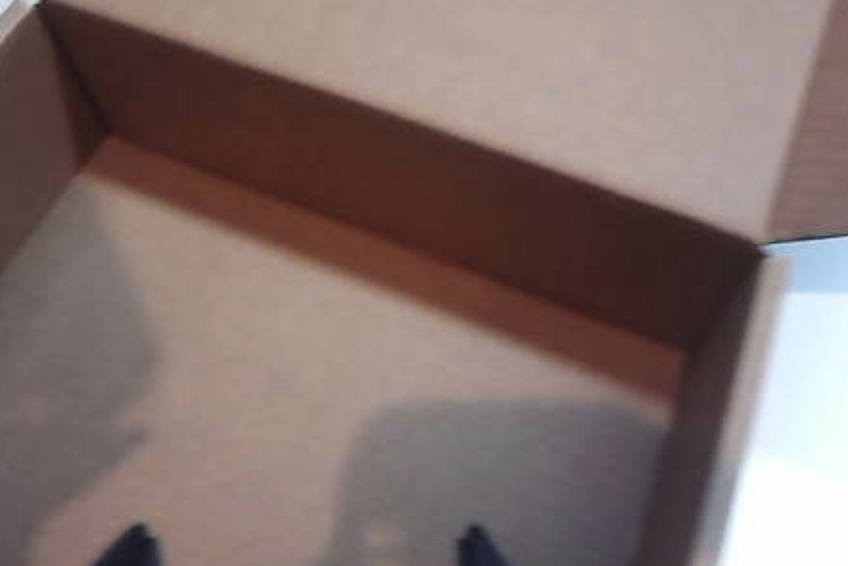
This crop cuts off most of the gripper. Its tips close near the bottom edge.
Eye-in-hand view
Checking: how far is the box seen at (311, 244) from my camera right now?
approximately 26.2 centimetres
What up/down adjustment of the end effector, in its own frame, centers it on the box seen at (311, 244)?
6.1 centimetres down
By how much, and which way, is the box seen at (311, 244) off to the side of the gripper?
2.0 centimetres to the left
